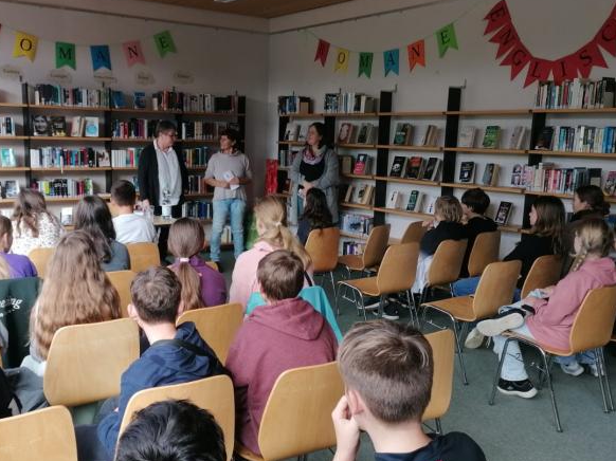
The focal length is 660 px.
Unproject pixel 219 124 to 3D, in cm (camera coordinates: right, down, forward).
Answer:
(-129, -154, 951)

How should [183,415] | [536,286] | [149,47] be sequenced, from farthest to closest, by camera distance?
1. [149,47]
2. [536,286]
3. [183,415]

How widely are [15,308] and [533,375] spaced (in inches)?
138

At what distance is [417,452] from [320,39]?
828cm

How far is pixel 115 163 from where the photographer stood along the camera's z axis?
842cm

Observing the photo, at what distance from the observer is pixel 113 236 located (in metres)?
4.64

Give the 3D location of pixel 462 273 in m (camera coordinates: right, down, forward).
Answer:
(1.36, 0.38, 5.91)

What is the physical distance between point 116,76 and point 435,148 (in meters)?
4.21

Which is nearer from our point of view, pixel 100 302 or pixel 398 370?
pixel 398 370

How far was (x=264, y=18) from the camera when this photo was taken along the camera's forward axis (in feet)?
32.4

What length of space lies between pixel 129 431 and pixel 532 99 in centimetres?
634

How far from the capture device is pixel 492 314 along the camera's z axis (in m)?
4.64

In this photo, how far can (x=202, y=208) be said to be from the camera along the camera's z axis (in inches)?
372

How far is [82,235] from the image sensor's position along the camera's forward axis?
9.59 feet

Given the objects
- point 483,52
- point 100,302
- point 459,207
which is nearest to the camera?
point 100,302

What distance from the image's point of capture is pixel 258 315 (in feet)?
8.43

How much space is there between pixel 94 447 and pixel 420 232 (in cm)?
499

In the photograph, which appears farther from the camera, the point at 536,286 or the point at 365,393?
the point at 536,286

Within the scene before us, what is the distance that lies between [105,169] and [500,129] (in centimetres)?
486

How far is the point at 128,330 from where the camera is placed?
2760 millimetres

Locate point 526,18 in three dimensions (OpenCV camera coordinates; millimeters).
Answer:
(2155, -2097, 6762)

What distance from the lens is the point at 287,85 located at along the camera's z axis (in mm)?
9743

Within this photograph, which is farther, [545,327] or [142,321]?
[545,327]
